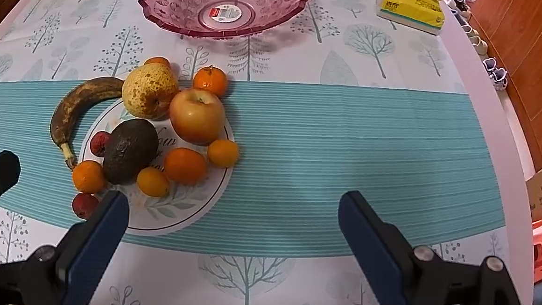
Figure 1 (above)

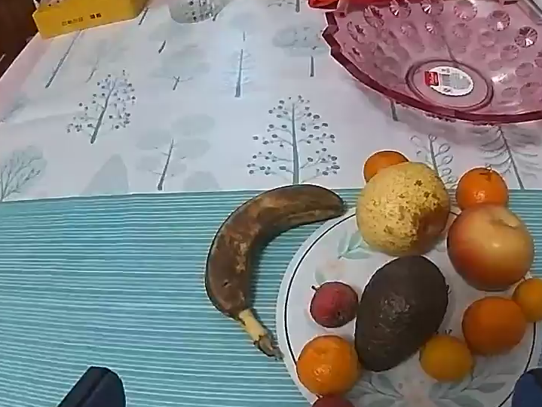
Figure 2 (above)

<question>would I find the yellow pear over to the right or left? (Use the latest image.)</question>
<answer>right</answer>
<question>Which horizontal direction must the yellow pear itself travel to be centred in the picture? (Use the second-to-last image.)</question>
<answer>right</answer>
